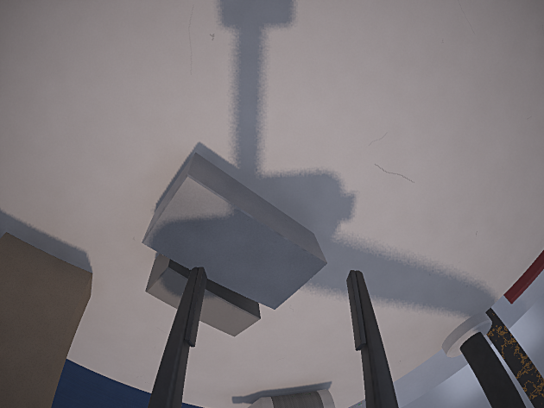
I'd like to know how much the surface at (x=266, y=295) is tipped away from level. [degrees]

around 0°

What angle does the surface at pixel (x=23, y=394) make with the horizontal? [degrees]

around 90°

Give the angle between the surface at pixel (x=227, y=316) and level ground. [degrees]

around 0°

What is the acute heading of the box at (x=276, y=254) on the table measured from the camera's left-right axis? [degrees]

around 40°

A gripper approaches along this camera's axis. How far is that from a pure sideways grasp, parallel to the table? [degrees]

around 61°

